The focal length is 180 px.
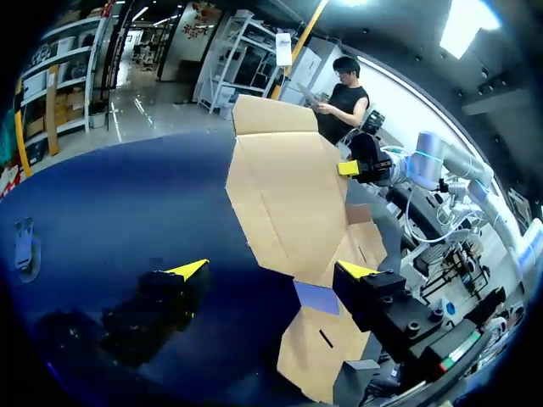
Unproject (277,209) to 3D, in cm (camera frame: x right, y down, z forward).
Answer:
(0.5, 1.2, 20.8)

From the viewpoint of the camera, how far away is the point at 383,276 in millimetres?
68

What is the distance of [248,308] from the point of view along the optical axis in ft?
0.636

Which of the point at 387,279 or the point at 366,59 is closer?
the point at 387,279

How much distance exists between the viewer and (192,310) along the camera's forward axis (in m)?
0.074

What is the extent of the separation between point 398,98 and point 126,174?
5187 mm

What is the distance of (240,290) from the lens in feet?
0.682

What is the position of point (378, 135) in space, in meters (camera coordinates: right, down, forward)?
(2.684, -1.629, 3.772)

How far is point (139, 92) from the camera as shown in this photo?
2465mm

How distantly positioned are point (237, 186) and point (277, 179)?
0.054 metres

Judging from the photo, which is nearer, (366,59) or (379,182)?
(379,182)

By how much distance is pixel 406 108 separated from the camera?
3139mm

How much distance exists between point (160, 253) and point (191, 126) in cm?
235.6

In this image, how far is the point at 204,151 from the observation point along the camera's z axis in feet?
1.334

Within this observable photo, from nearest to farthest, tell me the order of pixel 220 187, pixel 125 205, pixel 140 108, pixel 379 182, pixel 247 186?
1. pixel 247 186
2. pixel 125 205
3. pixel 220 187
4. pixel 379 182
5. pixel 140 108

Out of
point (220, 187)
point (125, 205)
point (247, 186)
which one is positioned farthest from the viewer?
point (220, 187)

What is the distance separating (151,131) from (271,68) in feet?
8.894

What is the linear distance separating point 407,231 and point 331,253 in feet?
7.133

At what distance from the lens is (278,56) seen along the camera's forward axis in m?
0.813

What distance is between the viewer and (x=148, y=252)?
187mm

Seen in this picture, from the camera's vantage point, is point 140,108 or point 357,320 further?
point 140,108

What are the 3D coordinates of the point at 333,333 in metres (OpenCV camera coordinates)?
(0.088, 0.198, 0.198)

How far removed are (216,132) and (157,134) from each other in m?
1.754
